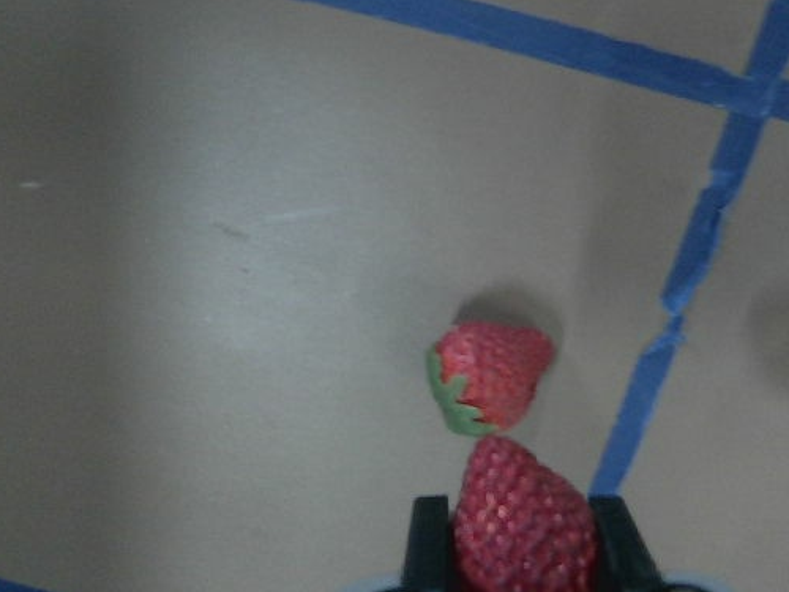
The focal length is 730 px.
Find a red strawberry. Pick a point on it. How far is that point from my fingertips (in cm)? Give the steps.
Where the fingertips would meet: at (518, 542), depth ≈ 16.0 cm
Red strawberry: at (526, 535), depth ≈ 12.7 cm
Forward = object depth - fingertip depth = 12.7 - 16.0 = -3.3 cm
Right of the fingertips ≈ -0.1 cm
Down from the fingertips ≈ -1.3 cm
Total distance = sqrt(forward^2 + right^2 + down^2) = sqrt((-3.3)^2 + (-0.1)^2 + (-1.3)^2) = 3.5 cm
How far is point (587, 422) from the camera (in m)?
0.225
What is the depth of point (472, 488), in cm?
13.7
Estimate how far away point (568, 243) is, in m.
0.204
